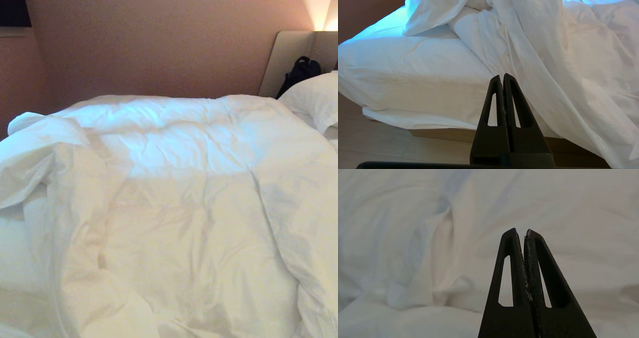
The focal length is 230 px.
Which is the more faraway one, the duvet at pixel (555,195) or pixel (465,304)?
Farther: the duvet at pixel (555,195)
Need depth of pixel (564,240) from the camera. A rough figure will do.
I'd estimate 0.30 metres.
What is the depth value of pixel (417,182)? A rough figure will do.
It's roughly 0.45 metres from the lens.
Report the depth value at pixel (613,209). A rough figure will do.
0.32 metres.
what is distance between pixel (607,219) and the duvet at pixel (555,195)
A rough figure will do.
Around 0.08 metres, point to point.
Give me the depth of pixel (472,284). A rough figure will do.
0.29 metres, roughly.
